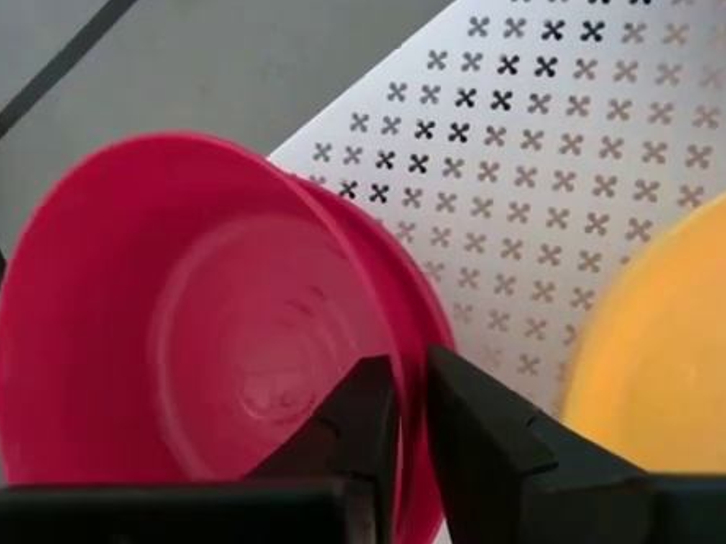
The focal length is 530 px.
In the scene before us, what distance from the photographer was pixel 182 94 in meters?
1.338

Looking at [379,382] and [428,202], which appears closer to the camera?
[379,382]

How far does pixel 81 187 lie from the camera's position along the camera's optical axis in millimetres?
120

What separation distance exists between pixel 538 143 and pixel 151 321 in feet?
0.411

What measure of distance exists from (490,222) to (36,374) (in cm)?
13.3

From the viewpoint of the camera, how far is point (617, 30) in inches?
6.14

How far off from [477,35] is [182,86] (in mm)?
1333

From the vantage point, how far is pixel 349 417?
74 millimetres

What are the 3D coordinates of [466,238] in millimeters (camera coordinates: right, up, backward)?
(33, 11, -168)

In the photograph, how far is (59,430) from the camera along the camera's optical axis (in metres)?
0.133

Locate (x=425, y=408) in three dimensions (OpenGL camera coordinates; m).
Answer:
(0.012, -0.026, -0.101)

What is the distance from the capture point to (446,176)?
0.171 meters

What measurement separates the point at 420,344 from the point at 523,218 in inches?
2.82

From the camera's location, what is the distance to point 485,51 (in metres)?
0.168

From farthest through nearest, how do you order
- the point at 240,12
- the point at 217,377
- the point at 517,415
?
the point at 240,12 → the point at 217,377 → the point at 517,415

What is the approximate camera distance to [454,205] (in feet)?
0.557

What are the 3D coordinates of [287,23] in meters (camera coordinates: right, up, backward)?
(-0.179, 0.588, -1.247)

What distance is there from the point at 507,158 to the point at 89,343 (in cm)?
13.2

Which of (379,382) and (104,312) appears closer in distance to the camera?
(379,382)

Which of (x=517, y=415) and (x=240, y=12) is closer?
(x=517, y=415)

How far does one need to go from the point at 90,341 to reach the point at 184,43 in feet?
4.597

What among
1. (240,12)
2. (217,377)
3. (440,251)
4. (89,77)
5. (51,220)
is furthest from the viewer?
(89,77)

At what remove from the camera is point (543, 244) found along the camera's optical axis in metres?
0.161
